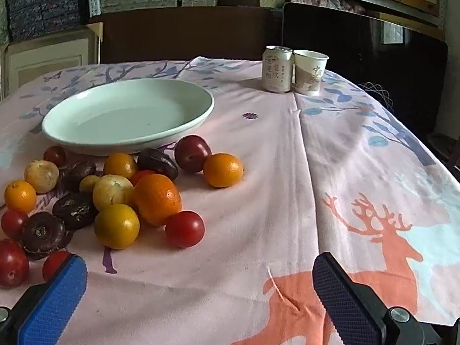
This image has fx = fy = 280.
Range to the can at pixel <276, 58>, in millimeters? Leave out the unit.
499
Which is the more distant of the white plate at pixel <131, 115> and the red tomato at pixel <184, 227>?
white plate
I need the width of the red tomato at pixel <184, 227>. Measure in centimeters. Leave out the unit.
3.1
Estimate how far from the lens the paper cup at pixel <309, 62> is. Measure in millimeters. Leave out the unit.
486
